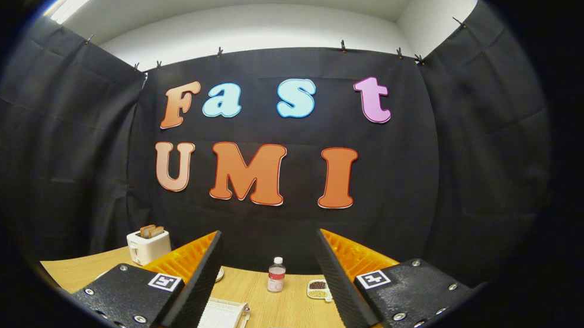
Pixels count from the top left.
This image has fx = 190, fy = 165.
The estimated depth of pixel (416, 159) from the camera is 75.4 cm.
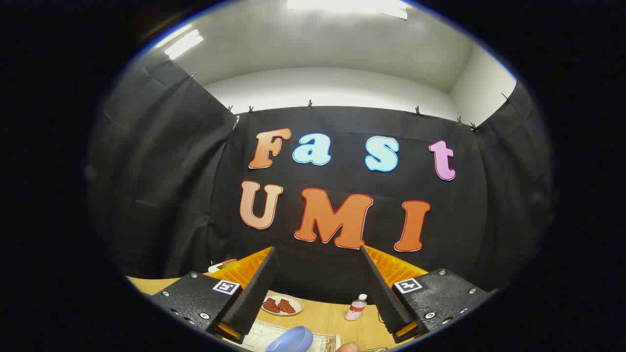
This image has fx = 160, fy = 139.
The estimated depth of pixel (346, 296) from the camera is 57.2 cm.
